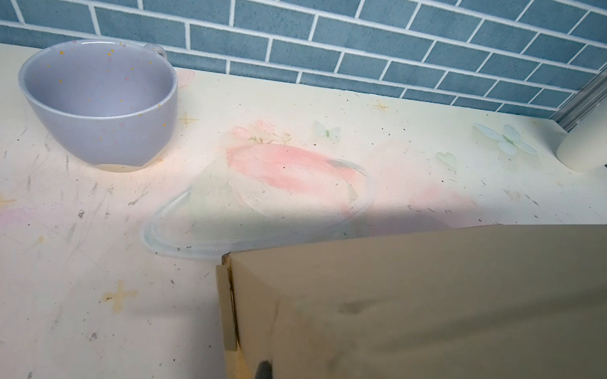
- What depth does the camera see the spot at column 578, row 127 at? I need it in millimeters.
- 547 millimeters
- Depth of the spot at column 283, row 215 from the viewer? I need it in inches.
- 11.2 inches
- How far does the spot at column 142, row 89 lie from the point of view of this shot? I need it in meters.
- 0.294 meters
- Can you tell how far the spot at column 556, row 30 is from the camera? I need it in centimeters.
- 56.2 centimeters
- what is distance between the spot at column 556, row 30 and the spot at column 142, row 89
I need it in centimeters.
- 69.9 centimeters
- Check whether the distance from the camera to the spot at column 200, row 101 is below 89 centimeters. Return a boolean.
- true
